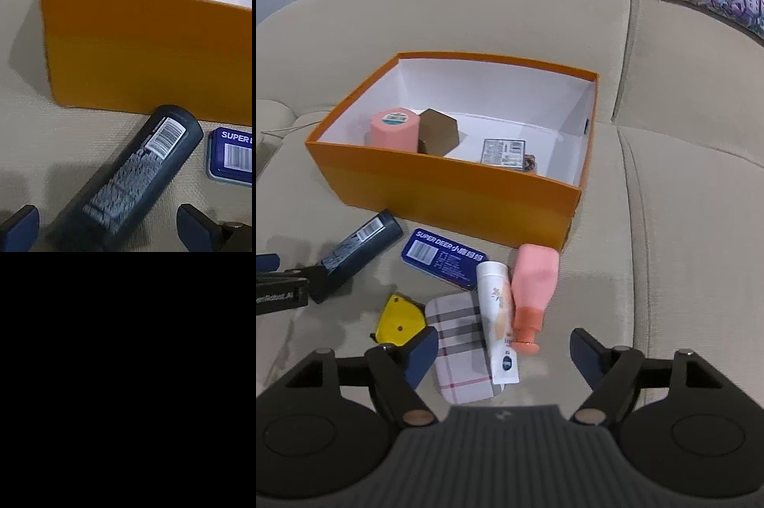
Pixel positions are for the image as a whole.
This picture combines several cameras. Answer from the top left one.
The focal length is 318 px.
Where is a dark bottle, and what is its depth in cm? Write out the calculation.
Location: (127, 187)
Edges: (108, 169), (153, 206)
Size in pixels = √((153 - 108)² + (206 - 169)²) = 58 px
Physical size ≈ 3.8 cm
Depth = focal length × physical size / size in pixels = 318 × 3.8 / 58 = 20.8 cm
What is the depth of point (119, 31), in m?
0.184
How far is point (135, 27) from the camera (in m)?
0.181
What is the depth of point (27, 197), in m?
0.222
